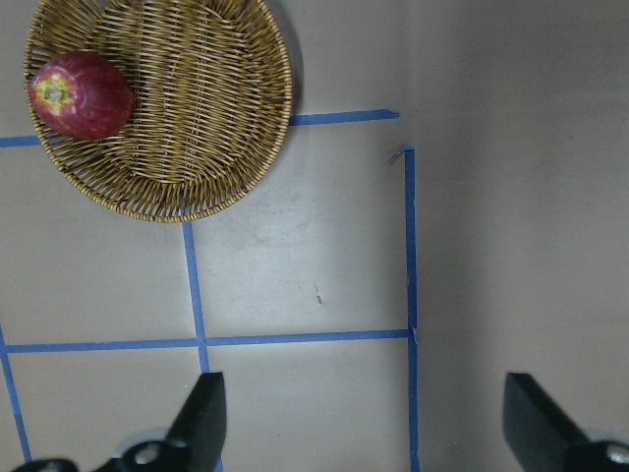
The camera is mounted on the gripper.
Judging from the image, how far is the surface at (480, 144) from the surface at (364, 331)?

0.236 m.

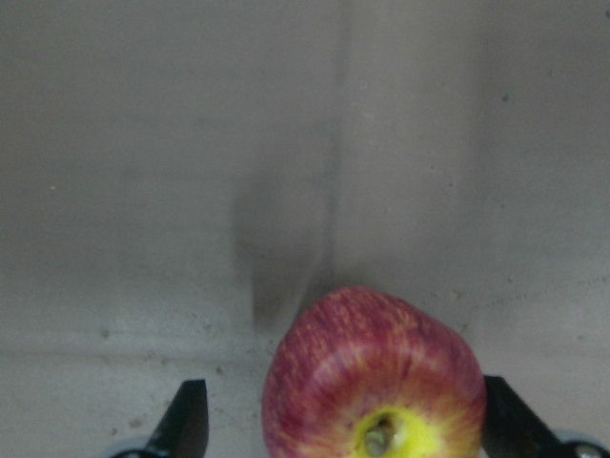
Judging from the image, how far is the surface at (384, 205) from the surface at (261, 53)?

0.072 m.

